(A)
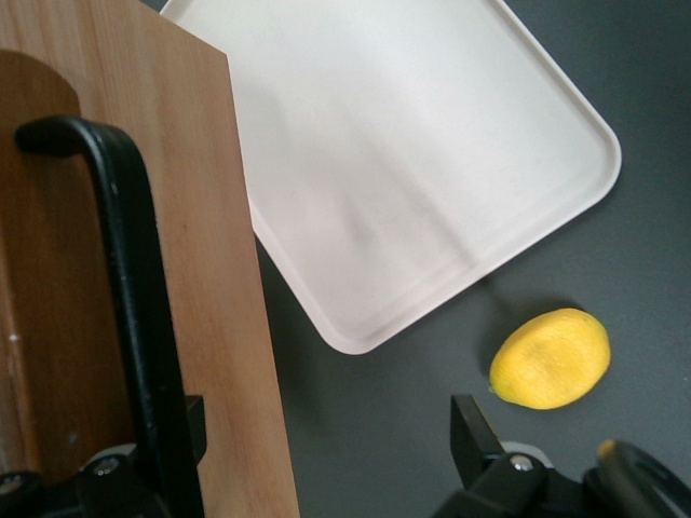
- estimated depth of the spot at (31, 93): 4.9 in
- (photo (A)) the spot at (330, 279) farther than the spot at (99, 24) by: 8.7 in
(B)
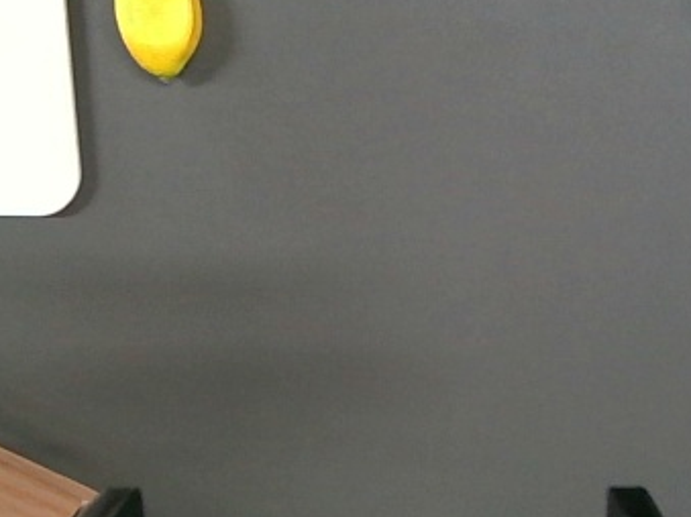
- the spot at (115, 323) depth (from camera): 25.5 in
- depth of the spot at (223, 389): 25.8 in
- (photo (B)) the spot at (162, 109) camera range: 23.6 in
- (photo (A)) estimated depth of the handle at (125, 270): 4.0 in
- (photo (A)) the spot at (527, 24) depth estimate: 11.7 in
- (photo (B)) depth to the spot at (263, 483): 26.5 in
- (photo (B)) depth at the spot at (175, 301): 25.2 in
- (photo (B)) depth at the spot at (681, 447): 25.0 in
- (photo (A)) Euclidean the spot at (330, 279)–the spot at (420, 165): 5.0 in
